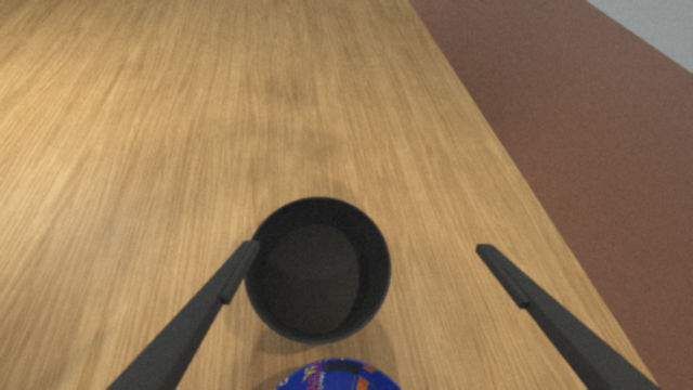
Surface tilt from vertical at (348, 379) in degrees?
~48°.
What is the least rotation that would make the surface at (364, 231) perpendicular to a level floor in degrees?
~7°.
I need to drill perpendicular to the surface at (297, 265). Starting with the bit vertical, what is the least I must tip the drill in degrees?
~0°.
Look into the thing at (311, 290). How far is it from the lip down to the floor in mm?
~62 mm.
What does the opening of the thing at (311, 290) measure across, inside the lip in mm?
~151 mm.
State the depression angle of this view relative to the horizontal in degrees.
~57°.
